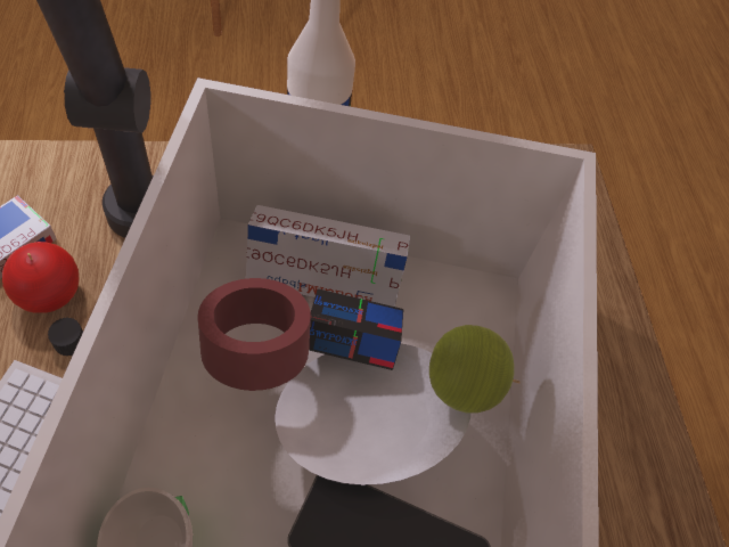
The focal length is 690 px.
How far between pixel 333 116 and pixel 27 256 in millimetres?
361

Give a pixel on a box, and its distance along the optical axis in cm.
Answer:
(326, 255), 76.3 cm

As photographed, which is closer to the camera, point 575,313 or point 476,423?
point 575,313

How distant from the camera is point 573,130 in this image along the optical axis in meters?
2.193

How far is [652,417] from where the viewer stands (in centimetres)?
78.6

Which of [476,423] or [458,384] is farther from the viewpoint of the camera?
[476,423]

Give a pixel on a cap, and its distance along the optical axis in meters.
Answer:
(65, 335), 0.734 meters

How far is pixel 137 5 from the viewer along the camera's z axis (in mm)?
2316

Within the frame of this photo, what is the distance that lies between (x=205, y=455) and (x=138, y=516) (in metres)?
0.114

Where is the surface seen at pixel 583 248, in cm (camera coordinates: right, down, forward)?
(19.2, -2.2, 62.3)

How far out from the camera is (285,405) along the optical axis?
0.685m

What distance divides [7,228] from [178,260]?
0.245m

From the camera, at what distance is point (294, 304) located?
65.8cm

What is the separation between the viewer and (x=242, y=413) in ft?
2.404

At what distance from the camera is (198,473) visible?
2.275ft

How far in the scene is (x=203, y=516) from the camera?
2.204 ft

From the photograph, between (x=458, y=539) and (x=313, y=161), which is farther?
(x=313, y=161)

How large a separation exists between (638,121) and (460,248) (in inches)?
65.21

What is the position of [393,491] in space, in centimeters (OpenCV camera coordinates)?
(2.9, 22.1, 70.6)
